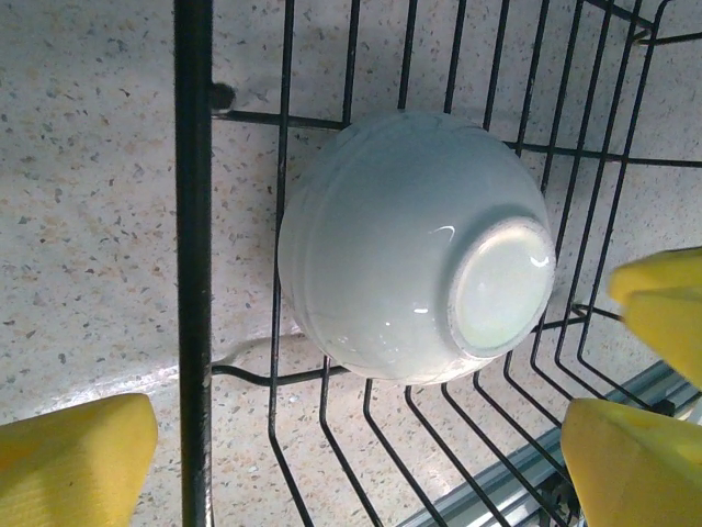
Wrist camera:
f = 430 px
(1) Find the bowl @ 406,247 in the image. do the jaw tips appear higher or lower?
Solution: lower
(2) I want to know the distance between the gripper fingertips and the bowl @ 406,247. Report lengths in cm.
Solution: 5.4
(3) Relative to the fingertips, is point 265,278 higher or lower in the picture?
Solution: higher
